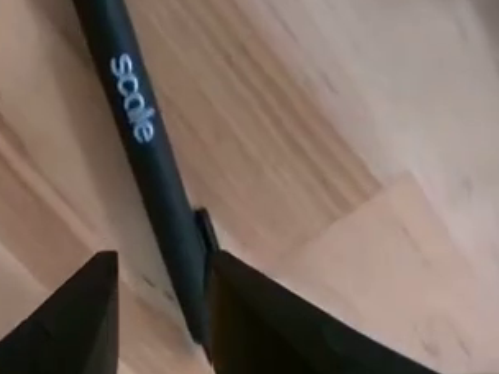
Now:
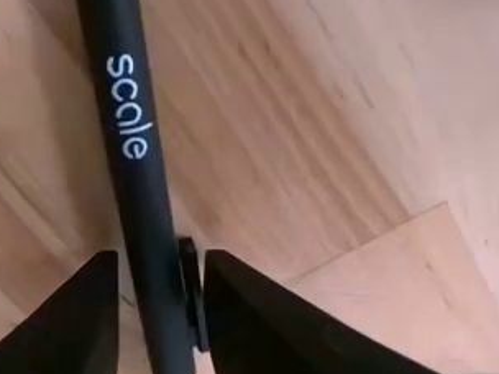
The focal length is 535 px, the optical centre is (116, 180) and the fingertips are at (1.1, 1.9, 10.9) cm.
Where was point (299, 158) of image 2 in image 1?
[283, 142]
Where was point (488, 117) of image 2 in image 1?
[433, 97]
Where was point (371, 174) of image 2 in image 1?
[345, 152]
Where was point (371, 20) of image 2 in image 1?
[326, 23]
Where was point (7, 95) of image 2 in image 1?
[34, 100]
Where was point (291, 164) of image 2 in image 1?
[277, 148]
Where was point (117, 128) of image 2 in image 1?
[127, 118]
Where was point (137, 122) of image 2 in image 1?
[141, 110]
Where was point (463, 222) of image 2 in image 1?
[428, 189]
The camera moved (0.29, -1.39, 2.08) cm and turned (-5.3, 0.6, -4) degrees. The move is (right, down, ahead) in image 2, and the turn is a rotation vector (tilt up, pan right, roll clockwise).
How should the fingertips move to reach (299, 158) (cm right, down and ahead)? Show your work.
In image 1: (283, 142)
Lens distortion: small
Corrected for the turn = (283, 142) rotated by (5.3, -0.6, 4) degrees = (282, 104)
Shift in y = 104 - 158 = -54 px
Pixels from centre = 104 - 180 = -76 px
Depth = (focal length × move down - pixels from centre × move ahead) / shift = (535 × (-1.39) - (-76) × 2.08) / (-54) = (-743.65 - (-158.08)) / (-54) = -585.57 / (-54) = 10.8 cm
Right of the camera = (x - centre x) × depth / focal length = (299 - 116) × 10.8 / 535 = 3.7 cm
Down from the camera = (y - centre y) × depth / focal length = (158 - 180) × 10.8 / 535 = -0.4 cm
From the fingertips = (right, down, depth) - fingertips = (3.7, -0.4, 10.8) - (1.1, 1.9, 10.9) = (2.6, -2.3, -0.1) cm
Between the fingers? no
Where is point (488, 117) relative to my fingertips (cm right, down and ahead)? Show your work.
In image 1: (433, 97)
Lens distortion: small
Corrected for the turn = (433, 97) rotated by (5.3, -0.6, 4) degrees = (438, 69)
Shift in x = 438 - 488 = -50 px
Pixels from centre = 438 - 116 = 322 px
Depth = (focal length × move right - pixels from centre × move ahead) / shift = (535 × 0.29 - 322 × 2.08) / (-50) = (155.15 - 669.76) / (-50) = -514.61 / (-50) = 10.3 cm
Right of the camera = (x - centre x) × depth / focal length = (488 - 116) × 10.3 / 535 = 7.2 cm
Down from the camera = (y - centre y) × depth / focal length = (117 - 180) × 10.3 / 535 = -1.2 cm
From the fingertips = (right, down, depth) - fingertips = (7.2, -1.2, 10.3) - (1.1, 1.9, 10.9) = (6.1, -3.1, -0.6) cm
Between the fingers? no
